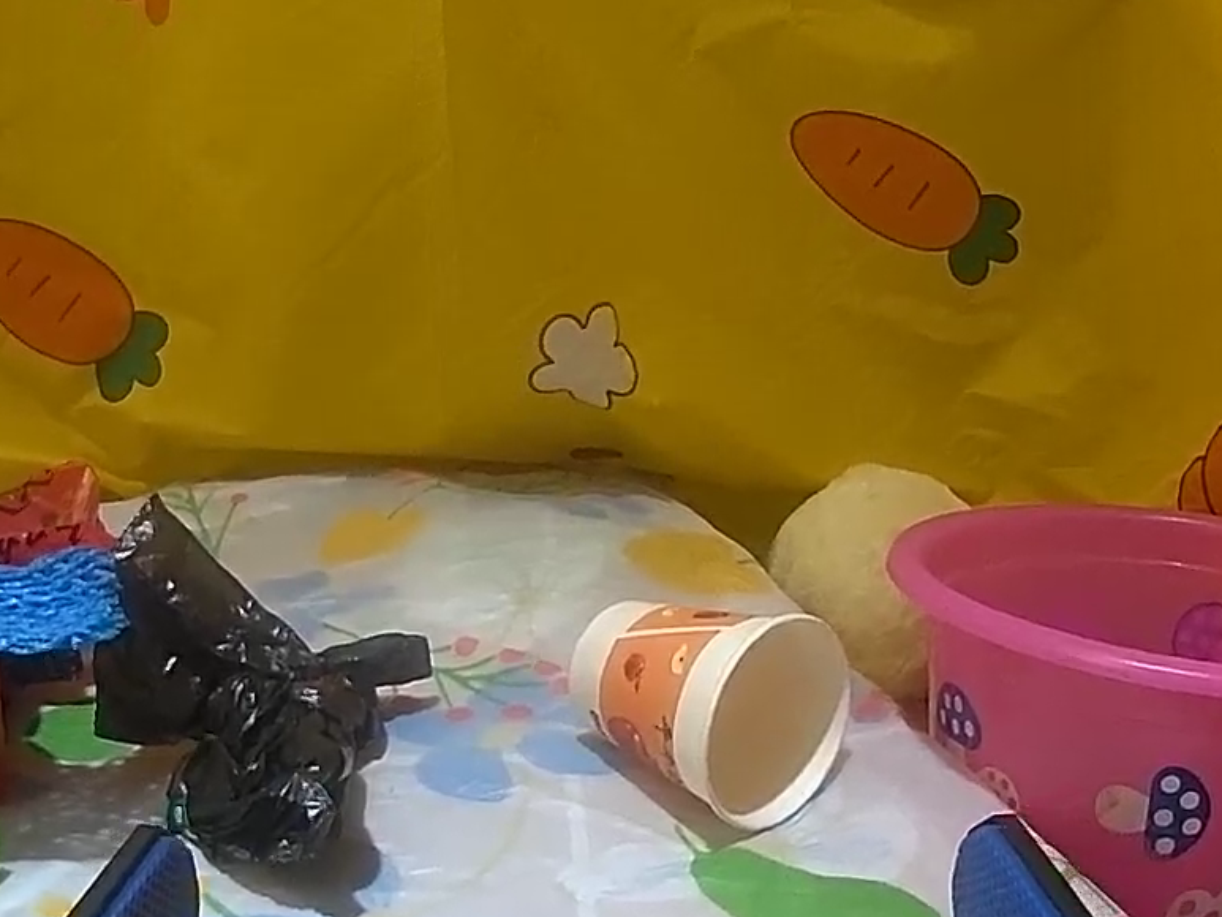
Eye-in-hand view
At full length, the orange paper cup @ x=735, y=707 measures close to 0.092 m.
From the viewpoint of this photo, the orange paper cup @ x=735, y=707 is 0.299 m away.
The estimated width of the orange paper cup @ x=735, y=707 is 0.061 m.
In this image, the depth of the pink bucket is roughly 0.245 m.
